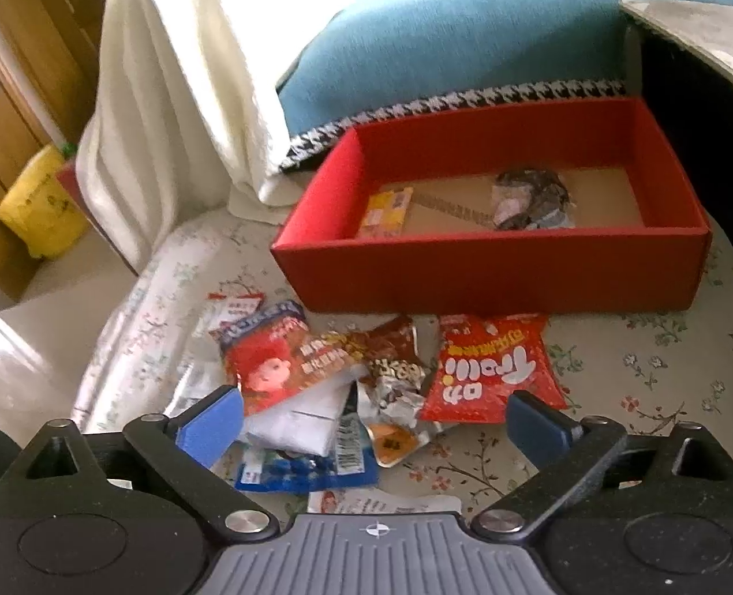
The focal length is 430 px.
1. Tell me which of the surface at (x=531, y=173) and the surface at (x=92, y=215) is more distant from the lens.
the surface at (x=92, y=215)
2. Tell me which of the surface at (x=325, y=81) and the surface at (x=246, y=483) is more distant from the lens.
the surface at (x=325, y=81)
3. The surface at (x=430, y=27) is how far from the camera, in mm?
337 millimeters
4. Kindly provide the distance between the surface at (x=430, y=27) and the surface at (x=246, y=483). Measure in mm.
400 millimeters
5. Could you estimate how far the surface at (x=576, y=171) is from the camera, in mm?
348 millimeters
